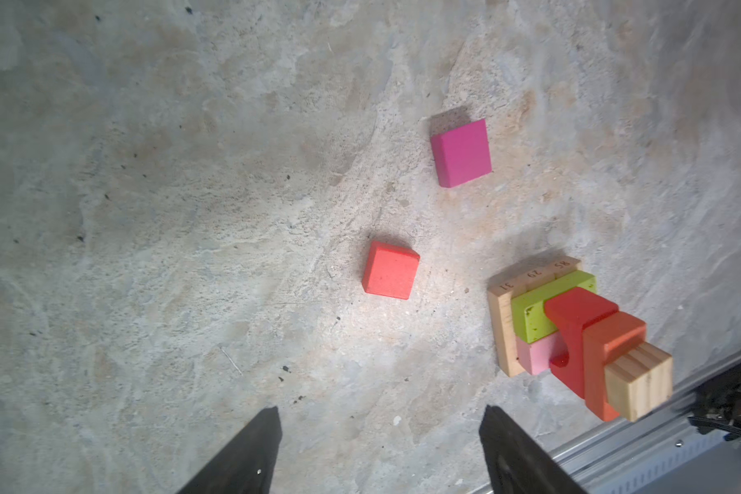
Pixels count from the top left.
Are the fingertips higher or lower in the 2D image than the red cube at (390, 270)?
lower
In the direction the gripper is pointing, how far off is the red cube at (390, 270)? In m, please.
0.093
